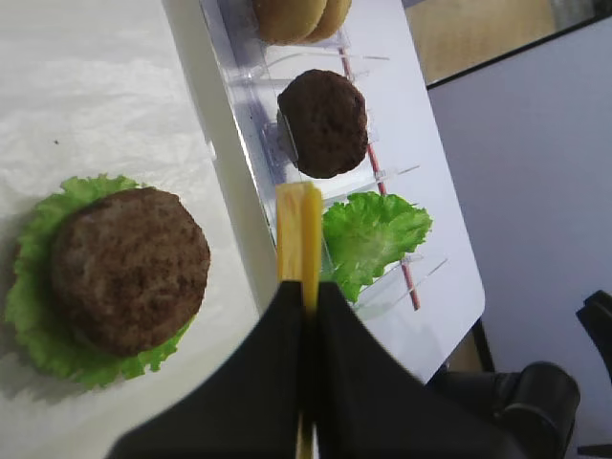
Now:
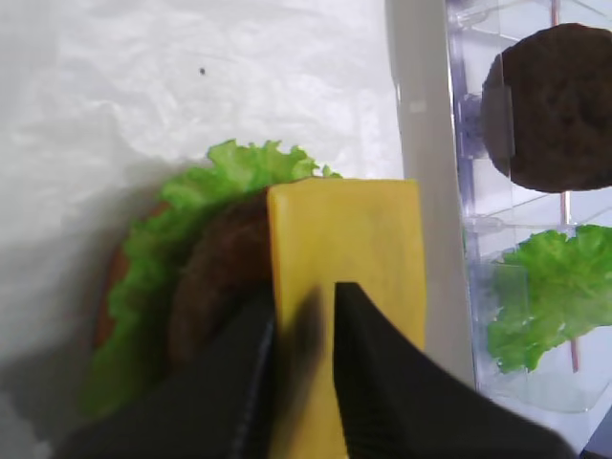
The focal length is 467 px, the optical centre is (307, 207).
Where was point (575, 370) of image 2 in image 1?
[417, 307]
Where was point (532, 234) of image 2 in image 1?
[329, 208]
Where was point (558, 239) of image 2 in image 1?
[341, 207]
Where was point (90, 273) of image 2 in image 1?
[3, 263]
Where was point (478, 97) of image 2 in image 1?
[275, 123]
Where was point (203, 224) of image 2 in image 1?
[62, 223]
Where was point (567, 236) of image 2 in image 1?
[344, 203]
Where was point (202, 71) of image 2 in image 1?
[56, 142]
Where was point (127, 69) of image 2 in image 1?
[8, 149]
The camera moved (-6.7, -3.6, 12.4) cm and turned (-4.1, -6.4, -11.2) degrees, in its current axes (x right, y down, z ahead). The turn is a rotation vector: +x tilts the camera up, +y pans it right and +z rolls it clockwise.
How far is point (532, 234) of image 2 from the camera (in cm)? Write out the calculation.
Same point in image 1: (329, 208)
Lens distortion: small
Without the rotation = (329, 208) rotated by (4.1, 6.4, 11.2) degrees = (384, 184)
Disparity in x = 384 - 532 = -148 px
Pixels from centre = 384 - 307 = 77 px
Depth = (focal length · move right - pixels from centre · move ahead) / disparity = (467 · (-6.7) - 77 · 12.4) / (-148) = (-3128.9 - 954.8) / (-148) = -4083.7 / (-148) = 27.6 cm
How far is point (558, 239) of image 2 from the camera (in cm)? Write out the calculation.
Same point in image 1: (341, 207)
Lens distortion: small
Without the rotation = (341, 207) rotated by (4.1, 6.4, 11.2) degrees = (397, 185)
Disparity in x = 397 - 558 = -161 px
Pixels from centre = 397 - 307 = 90 px
Depth = (focal length · move right - pixels from centre · move ahead) / disparity = (467 · (-6.7) - 90 · 12.4) / (-161) = (-3128.9 - 1116) / (-161) = -4244.9 / (-161) = 26.4 cm
